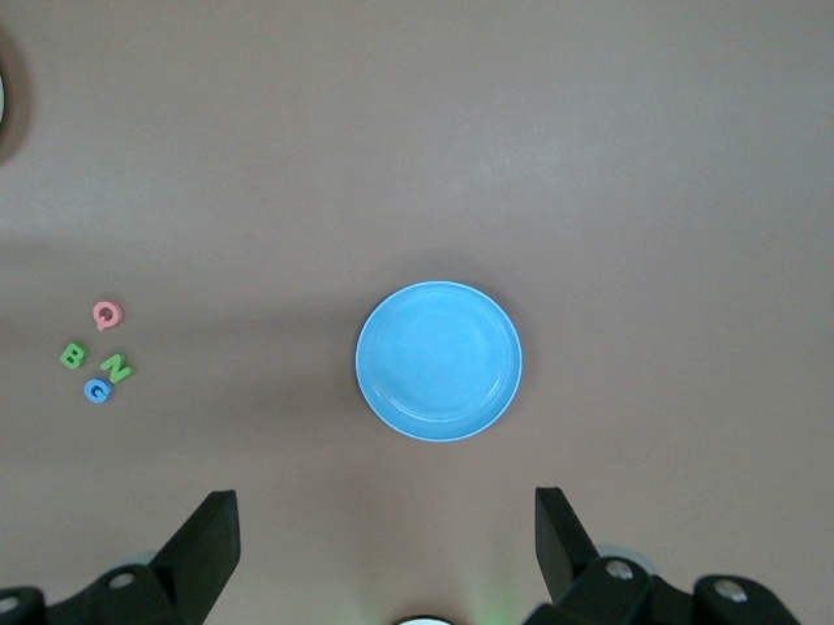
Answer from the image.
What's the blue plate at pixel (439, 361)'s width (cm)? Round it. 20 centimeters
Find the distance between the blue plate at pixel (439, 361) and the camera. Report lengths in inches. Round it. 24 inches
